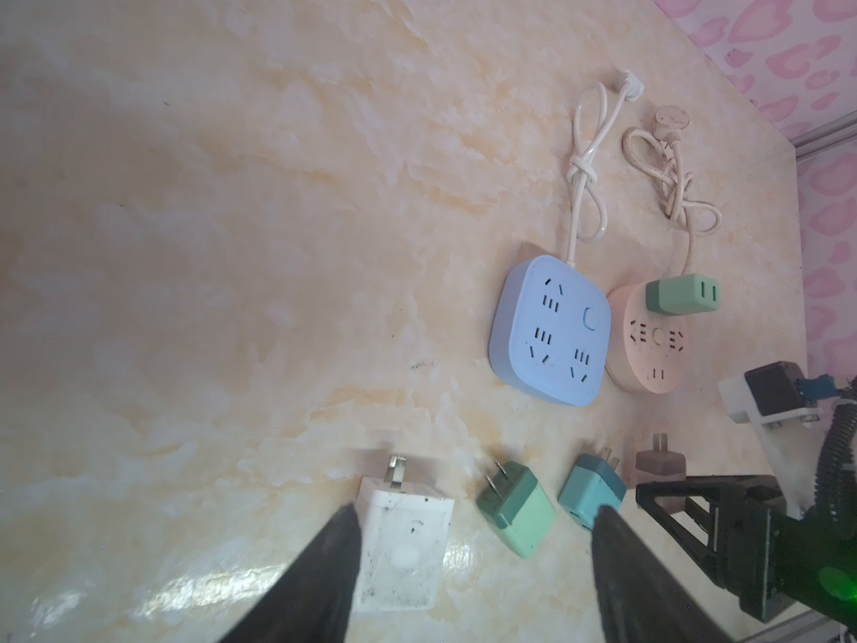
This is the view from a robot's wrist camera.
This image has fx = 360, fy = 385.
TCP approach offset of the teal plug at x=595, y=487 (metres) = 0.137
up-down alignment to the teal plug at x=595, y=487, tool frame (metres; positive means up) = -0.151
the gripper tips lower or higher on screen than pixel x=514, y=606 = higher
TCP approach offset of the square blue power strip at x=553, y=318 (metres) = 0.185
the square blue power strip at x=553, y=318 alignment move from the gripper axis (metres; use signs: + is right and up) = [0.064, -0.033]
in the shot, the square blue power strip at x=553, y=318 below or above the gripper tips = above
